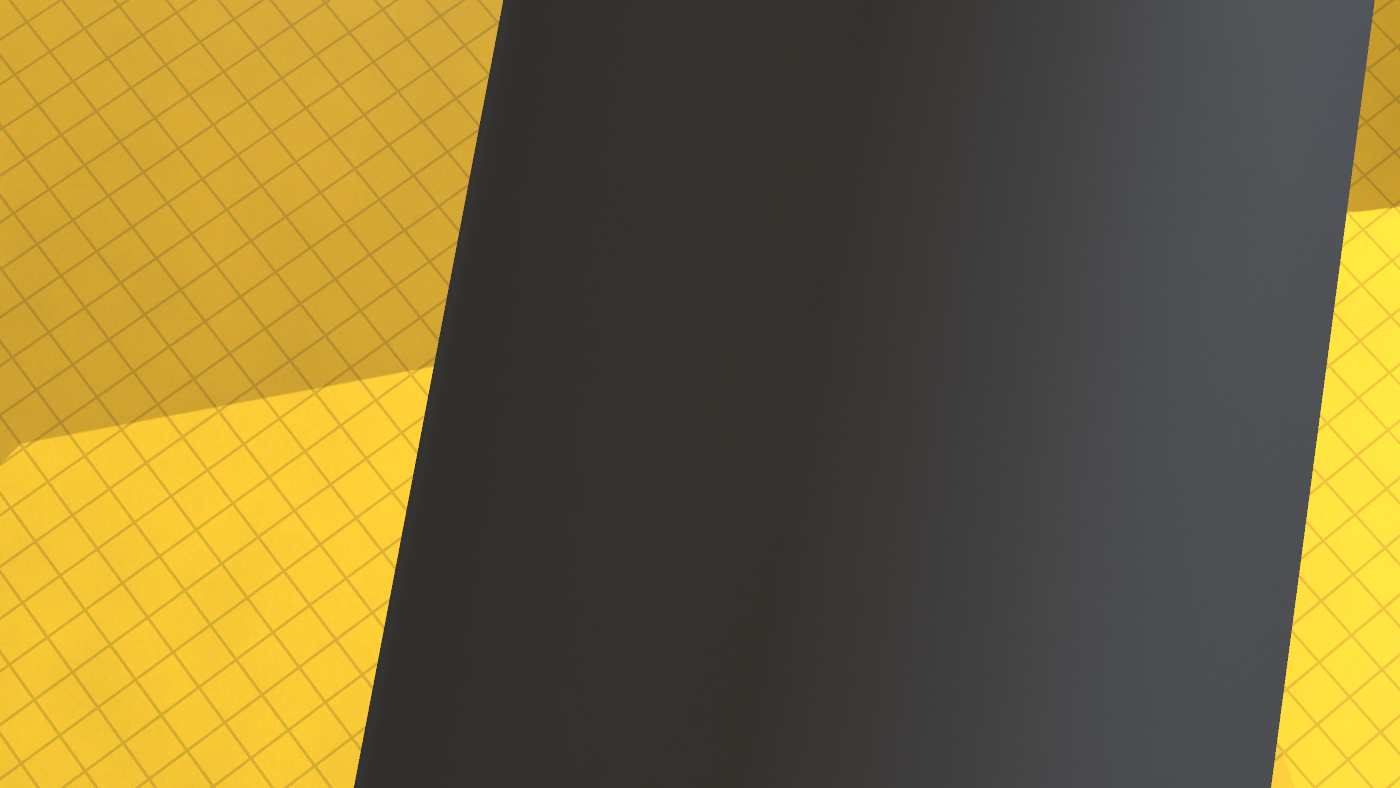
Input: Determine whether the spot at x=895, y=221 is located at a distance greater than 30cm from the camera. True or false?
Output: false
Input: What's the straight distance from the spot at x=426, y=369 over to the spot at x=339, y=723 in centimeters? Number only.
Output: 7.7
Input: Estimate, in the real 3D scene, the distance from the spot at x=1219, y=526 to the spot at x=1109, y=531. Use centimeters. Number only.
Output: 0.9
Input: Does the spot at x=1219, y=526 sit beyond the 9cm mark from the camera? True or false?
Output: true
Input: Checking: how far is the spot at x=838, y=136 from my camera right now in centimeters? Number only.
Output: 14.2
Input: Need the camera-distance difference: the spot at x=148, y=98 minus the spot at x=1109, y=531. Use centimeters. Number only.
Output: 36.8
